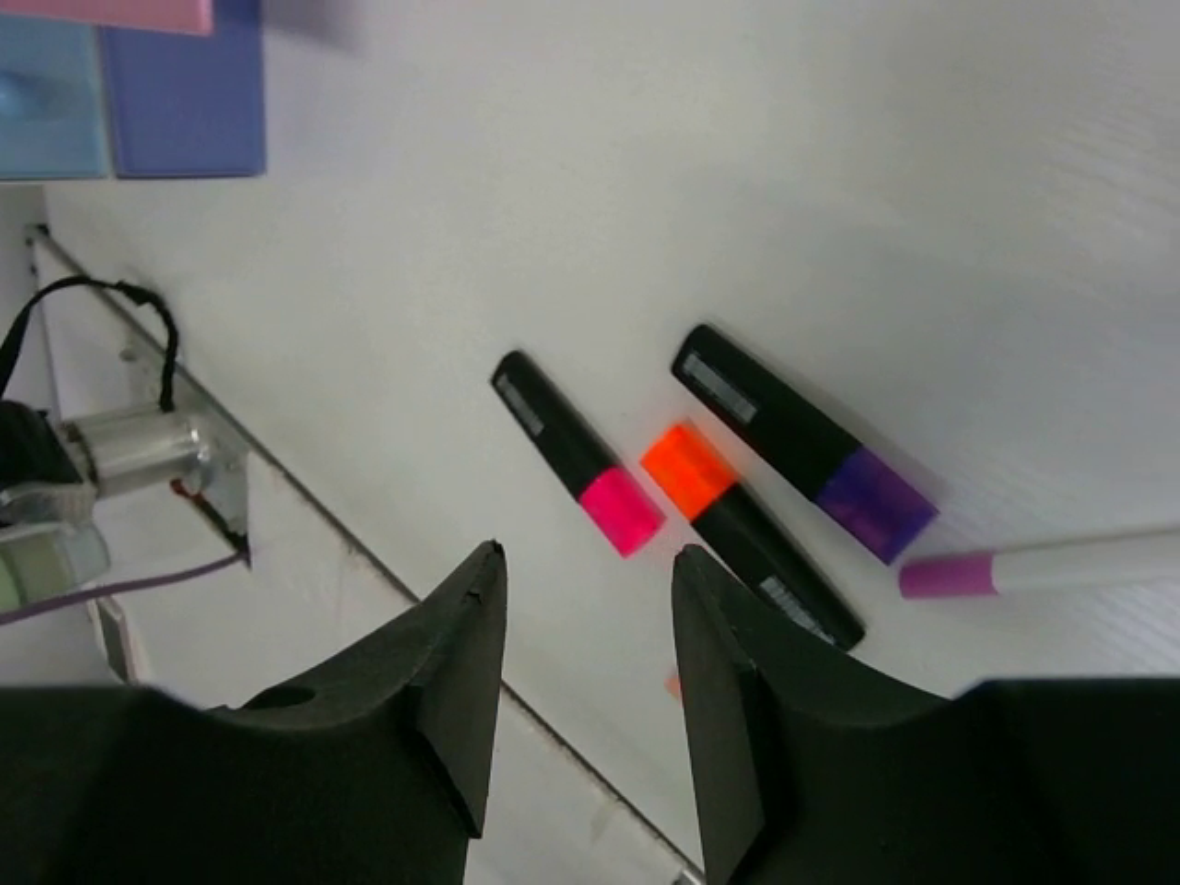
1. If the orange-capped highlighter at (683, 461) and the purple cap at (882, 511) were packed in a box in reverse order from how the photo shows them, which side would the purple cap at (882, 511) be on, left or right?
Left.
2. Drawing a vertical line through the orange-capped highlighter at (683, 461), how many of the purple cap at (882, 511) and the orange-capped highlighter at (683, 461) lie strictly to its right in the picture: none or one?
One.
